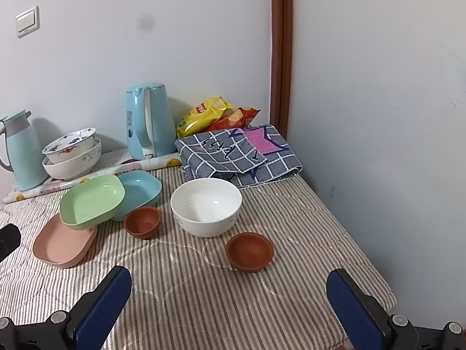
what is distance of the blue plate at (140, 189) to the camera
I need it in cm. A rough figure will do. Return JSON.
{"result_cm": 50}
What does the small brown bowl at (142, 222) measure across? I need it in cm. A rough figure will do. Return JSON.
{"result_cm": 7}
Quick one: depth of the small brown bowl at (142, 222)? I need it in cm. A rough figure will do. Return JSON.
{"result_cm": 42}
